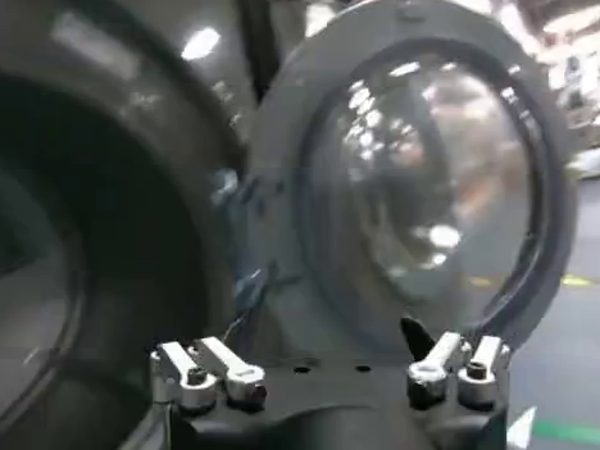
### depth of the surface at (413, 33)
approximately 55.4 centimeters

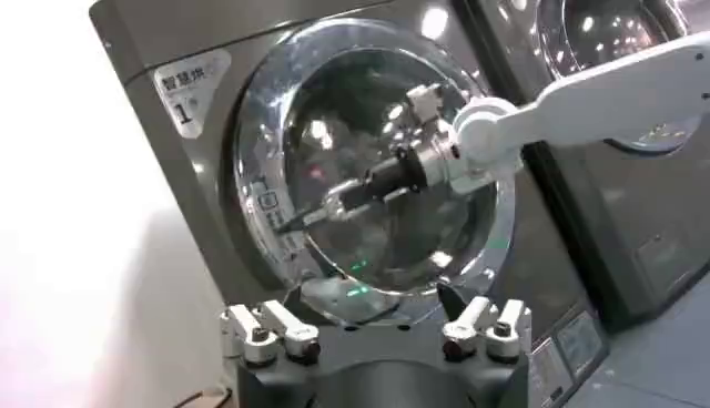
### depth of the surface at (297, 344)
approximately 15.8 centimeters

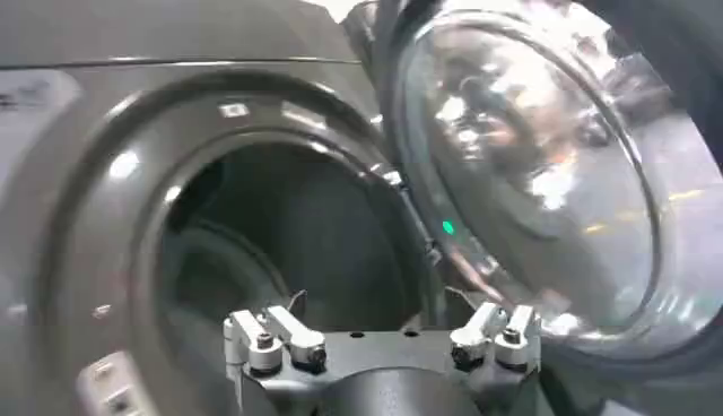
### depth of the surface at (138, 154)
approximately 38.3 centimeters

